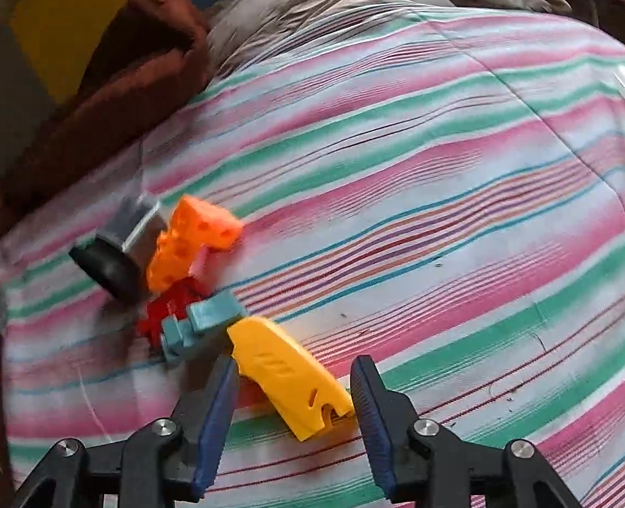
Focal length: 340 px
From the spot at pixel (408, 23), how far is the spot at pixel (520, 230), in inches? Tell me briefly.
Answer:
The spot at pixel (408, 23) and the spot at pixel (520, 230) are 10.9 inches apart.
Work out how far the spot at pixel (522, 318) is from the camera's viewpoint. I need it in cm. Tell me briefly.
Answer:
Measured from the camera, the spot at pixel (522, 318) is 14.1 centimeters away.
